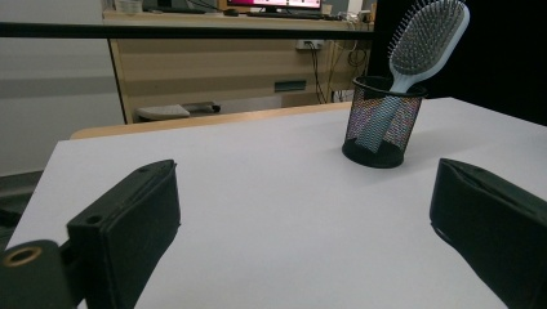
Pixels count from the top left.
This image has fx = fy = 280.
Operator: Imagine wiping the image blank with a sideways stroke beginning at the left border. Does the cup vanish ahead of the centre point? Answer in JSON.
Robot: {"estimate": "no"}
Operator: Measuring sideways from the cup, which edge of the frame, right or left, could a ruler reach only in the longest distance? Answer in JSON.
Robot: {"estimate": "left"}
